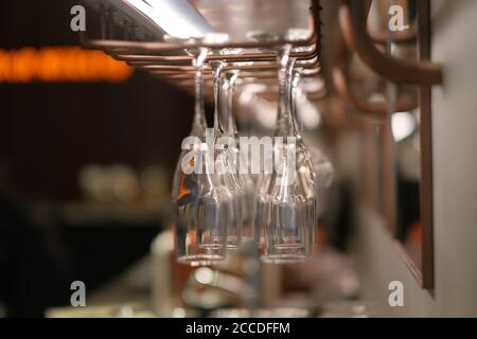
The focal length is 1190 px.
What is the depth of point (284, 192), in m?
1.12
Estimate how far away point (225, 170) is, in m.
1.13
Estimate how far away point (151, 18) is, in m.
1.20
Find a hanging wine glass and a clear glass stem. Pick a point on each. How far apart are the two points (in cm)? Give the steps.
Hanging wine glass: at (286, 184), depth ≈ 112.2 cm
Clear glass stem: at (284, 92), depth ≈ 111.9 cm
Offset in the image plane ≈ 8.7 cm
Depth offset = 112.2 - 111.9 = 0.3 cm
Straight-line distance = sqrt(offset in the image plane^2 + depth offset^2) = sqrt(8.7^2 + 0.3^2) = 8.7 cm
